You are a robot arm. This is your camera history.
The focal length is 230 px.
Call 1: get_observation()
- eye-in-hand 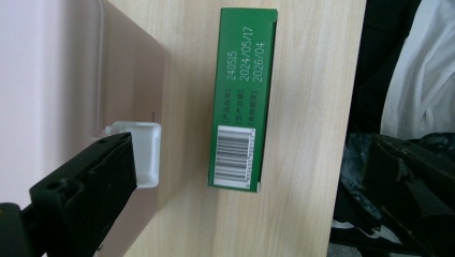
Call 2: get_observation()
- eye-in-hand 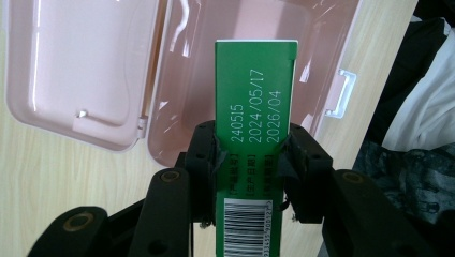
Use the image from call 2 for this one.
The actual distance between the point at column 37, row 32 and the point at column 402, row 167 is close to 49.0 cm.
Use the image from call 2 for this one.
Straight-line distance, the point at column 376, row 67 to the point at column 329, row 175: 32.0 cm.
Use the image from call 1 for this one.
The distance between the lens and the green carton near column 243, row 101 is 11.8 cm.
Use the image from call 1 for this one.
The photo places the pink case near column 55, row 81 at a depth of 12.1 cm.
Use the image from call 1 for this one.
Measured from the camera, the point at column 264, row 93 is 11.6 cm away.
